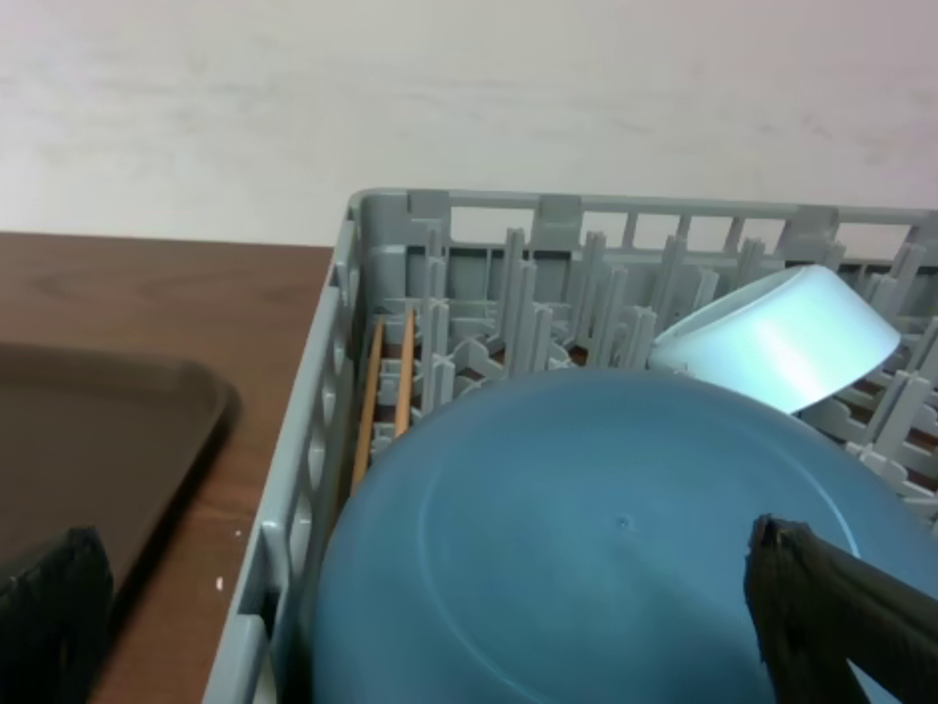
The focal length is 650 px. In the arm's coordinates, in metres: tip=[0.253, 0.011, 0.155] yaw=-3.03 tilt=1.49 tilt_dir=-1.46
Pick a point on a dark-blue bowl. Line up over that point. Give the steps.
Dark-blue bowl: at (535, 565)
Going straight down, the gripper lands: below the image
Offset right in the image ~ 0.032 m
Offset up in the image ~ 0.051 m
Image right, in the arm's axes = (cos(yaw), sin(yaw)) = (cos(-3.03), sin(-3.03)) = (-0.994, -0.111)
Image up, in the arm's axes = (-sin(yaw), cos(yaw)) = (0.111, -0.994)
Move = offset right * image right + offset up * image up = 0.032 * (-0.994, -0.111) + 0.051 * (0.111, -0.994) = (-0.026, -0.054) m
Goal = tip + move = (0.253, 0.011) + (-0.026, -0.054) = (0.227, -0.043) m
Distance to move = sqrt((-0.026)**2 + (-0.054)**2) = 0.060 m
Lined up already (within 0.02 m)? 0.060 >= 0.02, so no
